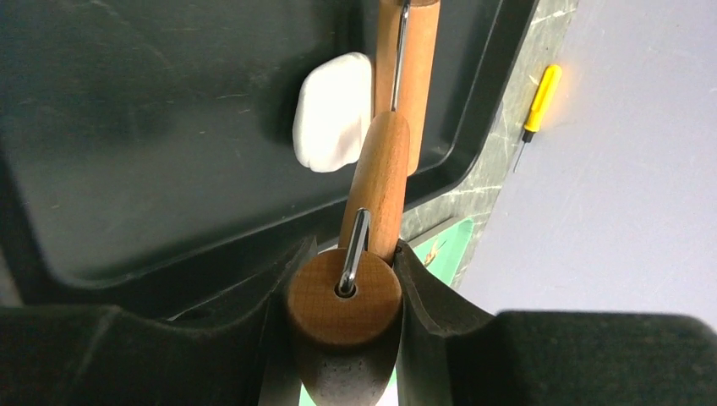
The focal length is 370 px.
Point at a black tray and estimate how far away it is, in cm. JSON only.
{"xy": [160, 192], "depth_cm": 16.5}
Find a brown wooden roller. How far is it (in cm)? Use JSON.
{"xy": [414, 85], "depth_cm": 19.1}
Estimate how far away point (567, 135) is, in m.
0.469
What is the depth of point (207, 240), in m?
0.198
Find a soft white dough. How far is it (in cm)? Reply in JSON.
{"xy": [332, 118], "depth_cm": 19.8}
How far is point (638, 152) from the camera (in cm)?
42.1
